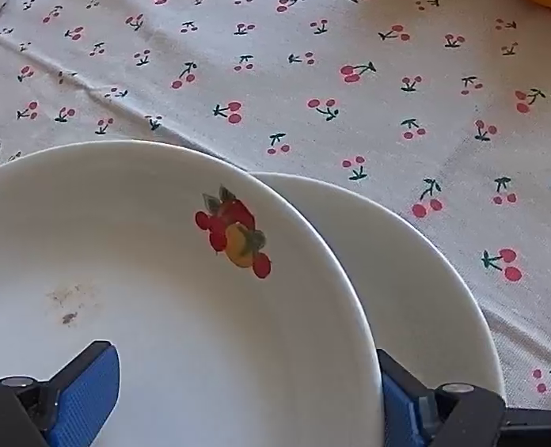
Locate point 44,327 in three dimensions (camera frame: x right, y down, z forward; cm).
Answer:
(-7.1, 3.2, 17.0)

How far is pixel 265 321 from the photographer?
15.4cm

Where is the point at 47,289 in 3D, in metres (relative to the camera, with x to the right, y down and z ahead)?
(-0.071, 0.021, 0.175)

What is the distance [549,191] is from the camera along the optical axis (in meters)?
0.231

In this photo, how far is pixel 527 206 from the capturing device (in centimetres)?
22.9

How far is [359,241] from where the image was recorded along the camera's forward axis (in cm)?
17.6

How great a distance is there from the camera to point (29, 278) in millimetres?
175

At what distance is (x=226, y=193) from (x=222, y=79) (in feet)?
0.538

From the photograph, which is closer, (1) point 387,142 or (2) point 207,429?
(2) point 207,429

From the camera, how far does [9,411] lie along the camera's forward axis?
0.081m

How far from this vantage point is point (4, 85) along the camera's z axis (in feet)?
1.159

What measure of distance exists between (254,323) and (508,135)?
6.34 inches

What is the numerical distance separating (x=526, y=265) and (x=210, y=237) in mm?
128

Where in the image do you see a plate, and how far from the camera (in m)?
[100, 312], 0.171 m

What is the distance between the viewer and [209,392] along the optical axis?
15.6 cm

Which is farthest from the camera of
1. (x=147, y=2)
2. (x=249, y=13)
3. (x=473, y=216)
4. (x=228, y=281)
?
(x=147, y=2)

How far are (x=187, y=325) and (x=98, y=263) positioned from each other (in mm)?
35

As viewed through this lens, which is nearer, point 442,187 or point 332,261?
point 332,261
